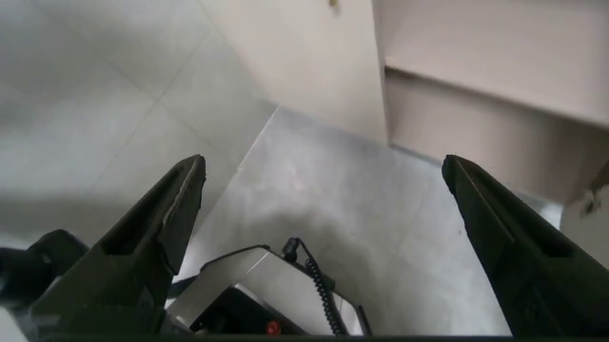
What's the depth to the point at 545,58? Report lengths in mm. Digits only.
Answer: 465
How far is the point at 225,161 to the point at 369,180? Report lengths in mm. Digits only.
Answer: 428
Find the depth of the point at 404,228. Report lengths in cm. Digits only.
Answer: 80.1
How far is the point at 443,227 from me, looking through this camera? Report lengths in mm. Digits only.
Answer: 771
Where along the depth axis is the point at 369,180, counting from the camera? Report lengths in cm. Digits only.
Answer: 87.2
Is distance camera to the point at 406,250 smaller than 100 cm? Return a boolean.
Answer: true
